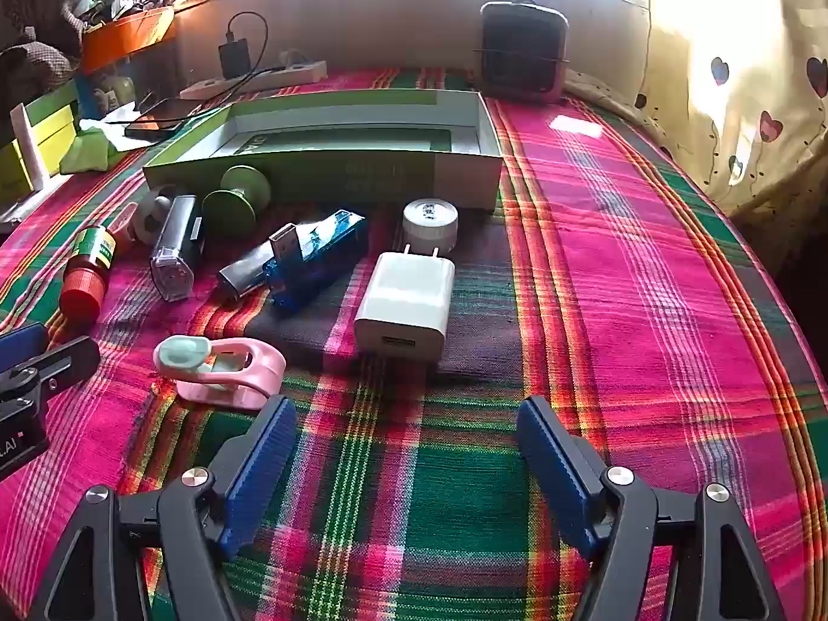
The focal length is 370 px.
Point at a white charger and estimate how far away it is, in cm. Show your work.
Position in the image: (404, 308)
Edge pixels: (364, 294), (448, 308)
Apparent span = √((448 − 364)² + (308 − 294)²) = 85 px
Real span ≈ 3.1 cm
Depth = focal length × real span ÷ apparent span = 370 × 3.1 ÷ 85 = 13.5 cm
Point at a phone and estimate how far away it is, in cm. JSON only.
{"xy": [164, 119], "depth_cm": 36.4}
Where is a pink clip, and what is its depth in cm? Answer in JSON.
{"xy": [267, 363], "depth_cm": 11.7}
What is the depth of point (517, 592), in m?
0.079
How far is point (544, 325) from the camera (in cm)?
14.8
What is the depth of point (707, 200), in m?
0.246
